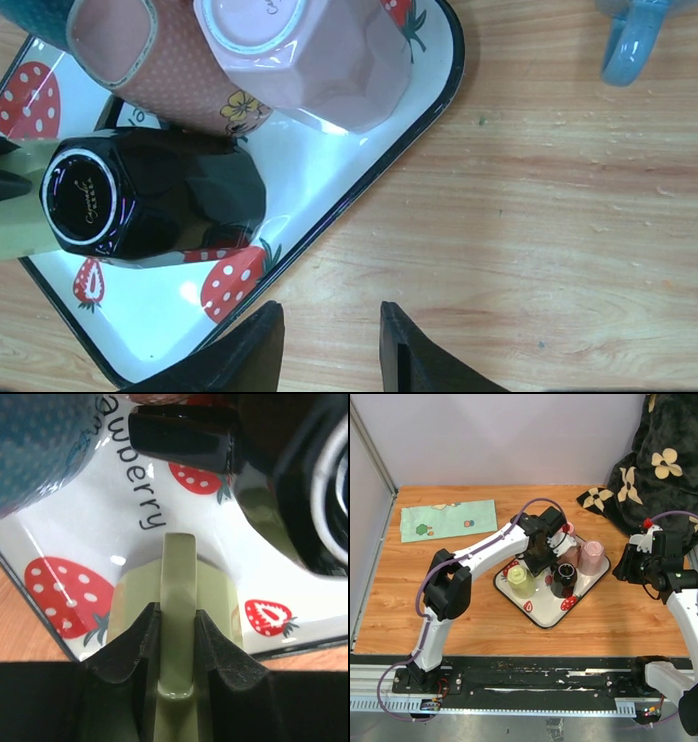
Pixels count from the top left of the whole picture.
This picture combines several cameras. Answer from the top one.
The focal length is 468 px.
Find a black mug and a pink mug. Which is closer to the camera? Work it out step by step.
Black mug: pixel (155, 195), depth ~ 23.0 cm
Pink mug: pixel (310, 43), depth ~ 18.3 cm
Comparison: 18.3 < 23.0
Answer: pink mug
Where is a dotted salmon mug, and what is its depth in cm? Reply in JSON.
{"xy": [138, 48], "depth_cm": 21.4}
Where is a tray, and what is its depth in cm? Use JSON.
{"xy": [181, 316], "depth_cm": 34.9}
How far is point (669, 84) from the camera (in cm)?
24.0
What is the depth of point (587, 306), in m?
0.264
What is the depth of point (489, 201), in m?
0.275
